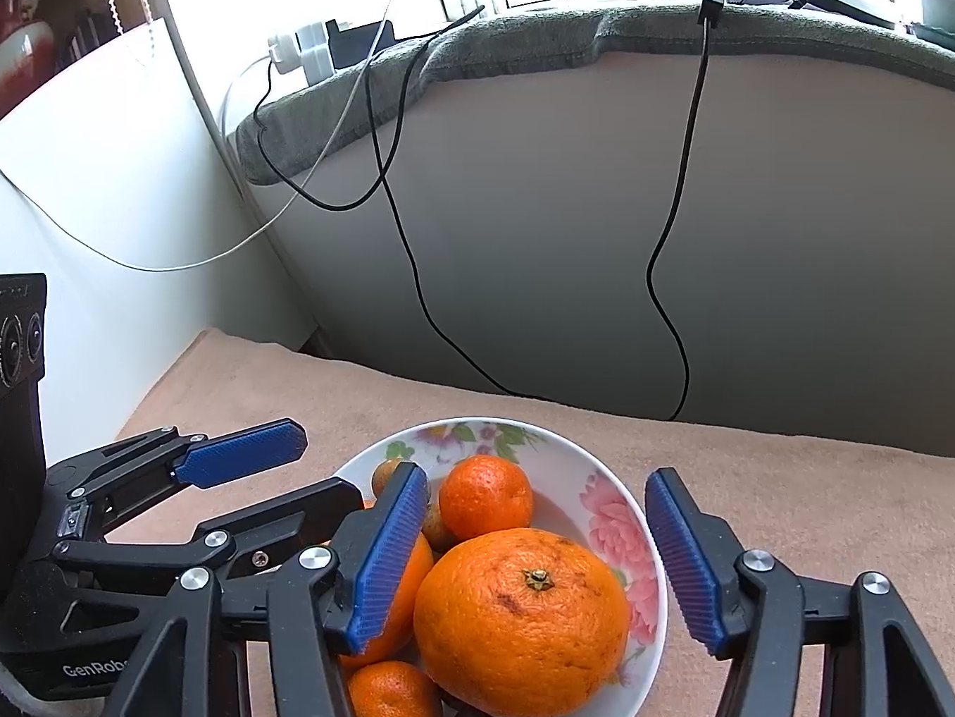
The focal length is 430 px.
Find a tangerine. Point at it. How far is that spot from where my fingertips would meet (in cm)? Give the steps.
Where the fingertips would meet: pixel (535, 482), depth ≈ 12.9 cm
Tangerine: pixel (484, 495), depth ≈ 16.3 cm
Ahead = object depth − fingertip depth = 16.3 − 12.9 = 3.4 cm
Right of the fingertips ≈ -2.0 cm
Down from the fingertips ≈ 1.5 cm
Distance = √(ahead² + right² + down²) = √(3.4² + (-2.0)² + 1.5²) = 4.2 cm
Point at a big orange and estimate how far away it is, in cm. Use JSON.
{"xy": [520, 622], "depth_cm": 10.6}
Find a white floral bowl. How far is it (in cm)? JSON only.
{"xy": [582, 501], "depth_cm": 17.5}
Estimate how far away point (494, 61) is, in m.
0.233
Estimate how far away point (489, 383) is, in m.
0.500
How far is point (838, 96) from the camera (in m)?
0.167
